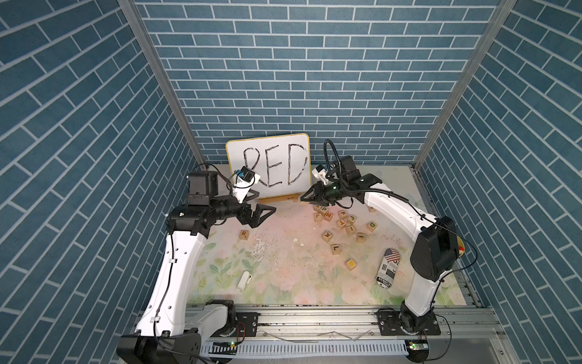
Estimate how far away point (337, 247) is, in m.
0.90
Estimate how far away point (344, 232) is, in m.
0.98
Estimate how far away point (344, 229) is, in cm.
98.4
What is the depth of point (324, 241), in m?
0.95
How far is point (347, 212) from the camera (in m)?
1.03
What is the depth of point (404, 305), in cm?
66.8
